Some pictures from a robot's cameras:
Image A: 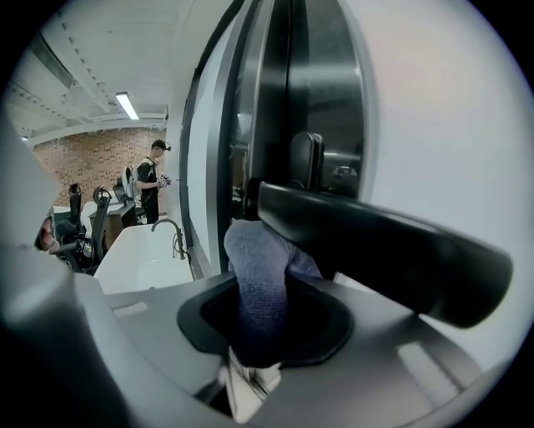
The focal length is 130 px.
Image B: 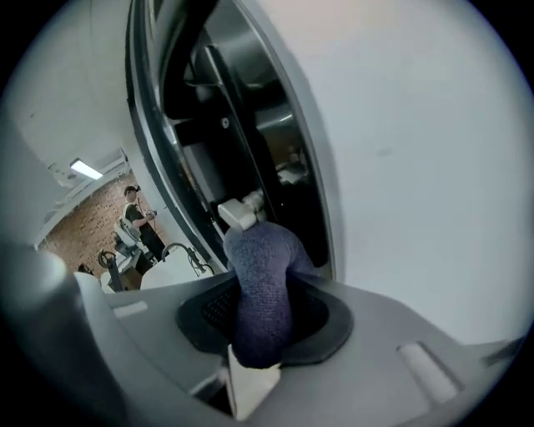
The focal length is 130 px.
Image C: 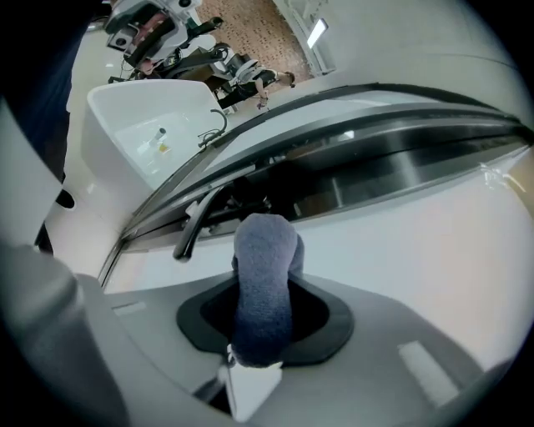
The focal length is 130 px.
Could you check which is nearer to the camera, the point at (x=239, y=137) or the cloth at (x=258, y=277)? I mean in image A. The cloth at (x=258, y=277).
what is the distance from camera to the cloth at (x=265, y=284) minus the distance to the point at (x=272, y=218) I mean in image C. Approximately -2.4 cm.
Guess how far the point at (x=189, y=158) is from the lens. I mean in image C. Approximately 82.7 cm.
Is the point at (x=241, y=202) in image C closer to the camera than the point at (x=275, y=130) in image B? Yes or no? No.
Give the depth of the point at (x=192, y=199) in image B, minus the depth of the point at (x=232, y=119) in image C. -231.5 cm.
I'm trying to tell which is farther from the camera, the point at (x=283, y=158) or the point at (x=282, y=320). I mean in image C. The point at (x=283, y=158).
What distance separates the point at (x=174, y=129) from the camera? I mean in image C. Approximately 106.8 cm.
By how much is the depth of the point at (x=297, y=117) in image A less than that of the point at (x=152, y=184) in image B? 168.5 cm.
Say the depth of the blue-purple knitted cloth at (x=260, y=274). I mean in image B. Approximately 7.7 cm.
